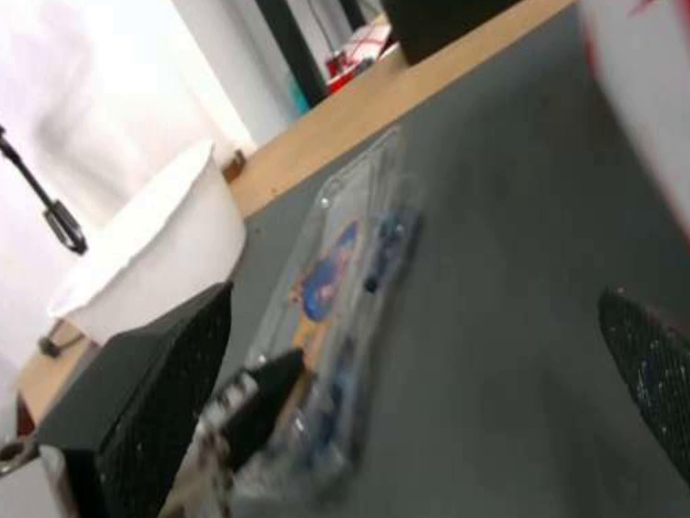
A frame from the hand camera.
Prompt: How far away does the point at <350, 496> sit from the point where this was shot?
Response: 229 mm

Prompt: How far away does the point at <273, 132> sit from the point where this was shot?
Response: 881 mm

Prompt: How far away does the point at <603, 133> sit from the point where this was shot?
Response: 277 mm

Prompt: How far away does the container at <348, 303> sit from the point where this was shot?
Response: 282 mm

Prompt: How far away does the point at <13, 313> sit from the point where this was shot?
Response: 1119 mm

